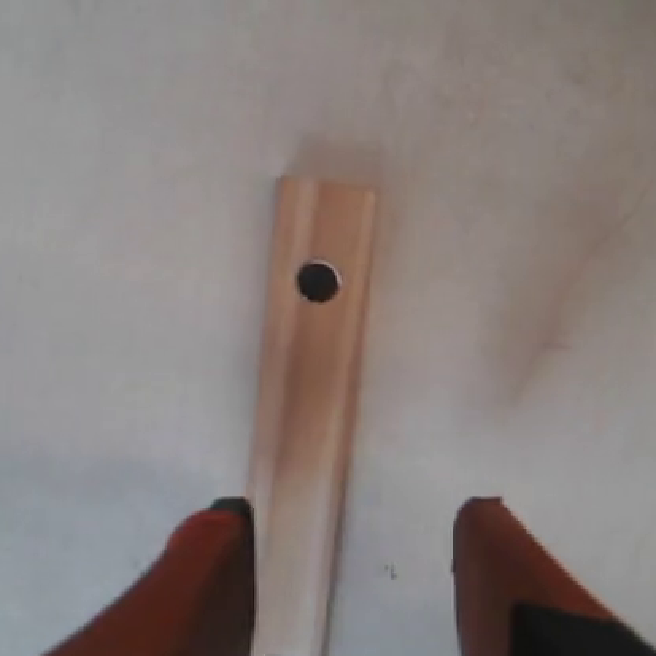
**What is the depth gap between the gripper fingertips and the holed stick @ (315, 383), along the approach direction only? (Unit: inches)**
About 1.3 in.

